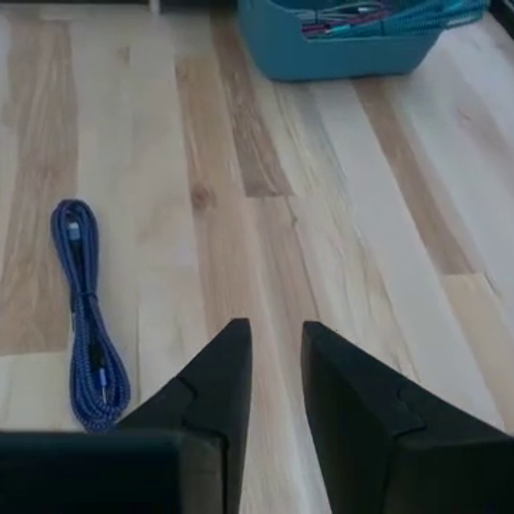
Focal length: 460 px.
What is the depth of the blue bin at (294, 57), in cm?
43.8
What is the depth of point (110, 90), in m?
0.42
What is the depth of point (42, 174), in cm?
35.8
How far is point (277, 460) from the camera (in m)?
0.26
